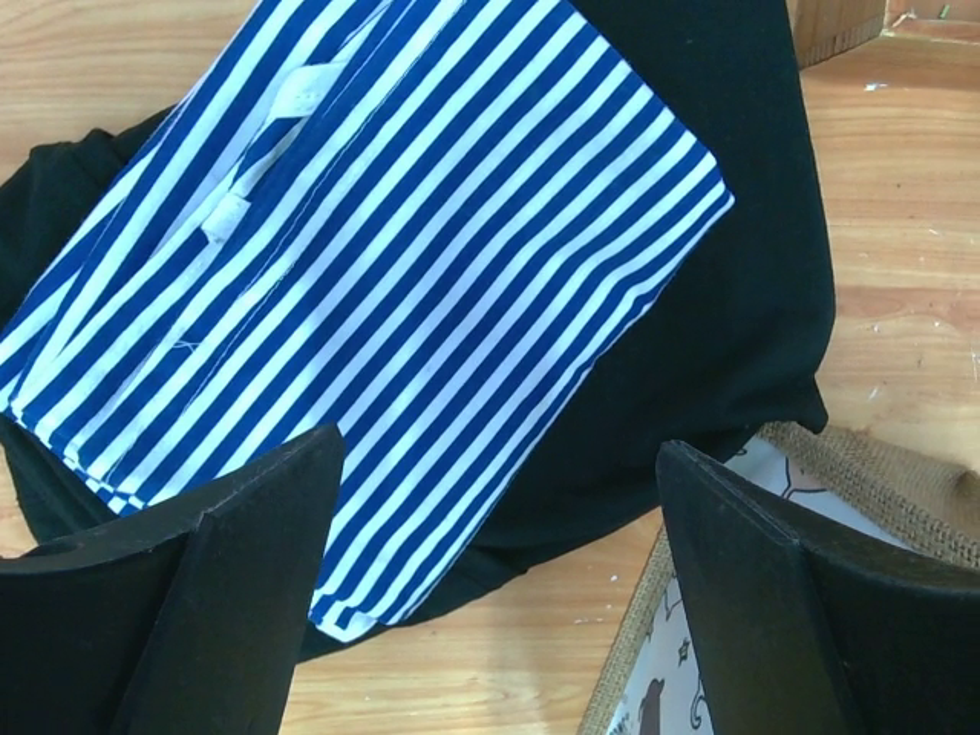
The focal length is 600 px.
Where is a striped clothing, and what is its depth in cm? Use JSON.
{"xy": [392, 228], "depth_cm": 18.0}
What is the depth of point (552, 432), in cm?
22.3
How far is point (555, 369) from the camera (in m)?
0.202
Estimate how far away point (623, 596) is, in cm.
27.2
